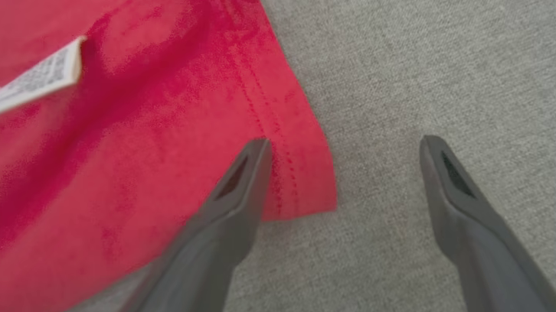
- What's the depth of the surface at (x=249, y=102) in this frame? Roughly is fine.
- 0.14 meters.
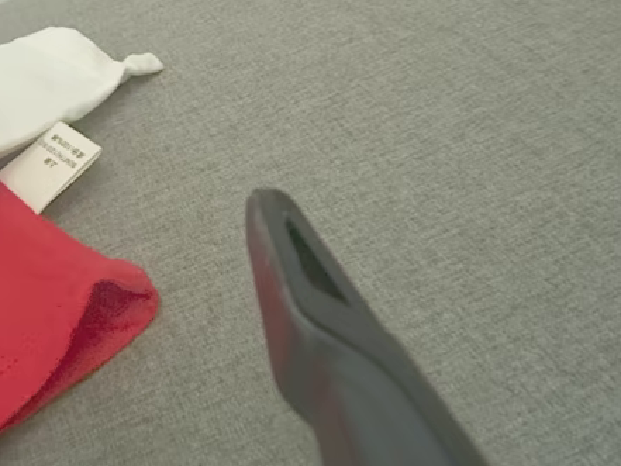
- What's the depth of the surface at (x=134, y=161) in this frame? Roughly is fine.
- 0.25 meters.
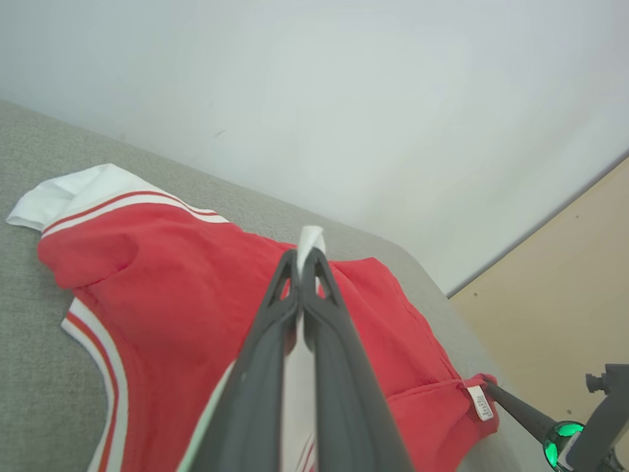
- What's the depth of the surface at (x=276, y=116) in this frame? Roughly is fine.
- 0.54 meters.
